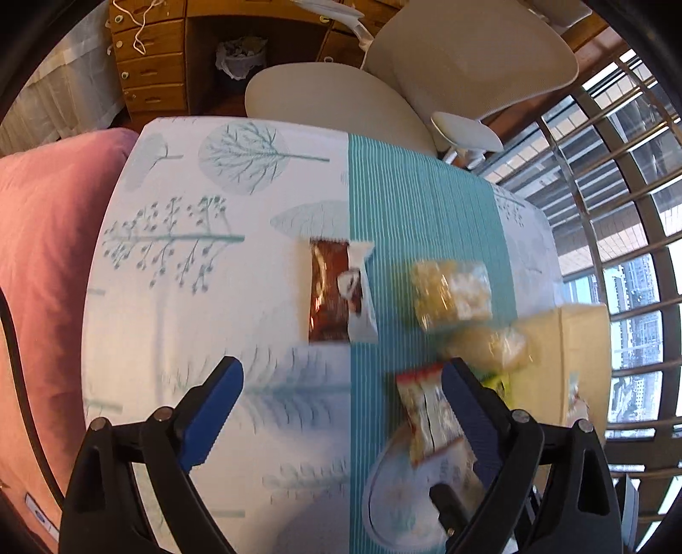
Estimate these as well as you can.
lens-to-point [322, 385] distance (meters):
0.19
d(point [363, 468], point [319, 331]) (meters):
0.12
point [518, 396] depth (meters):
0.23
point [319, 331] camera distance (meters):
0.19
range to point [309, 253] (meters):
0.21
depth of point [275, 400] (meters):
0.18
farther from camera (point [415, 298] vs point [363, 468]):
point [415, 298]
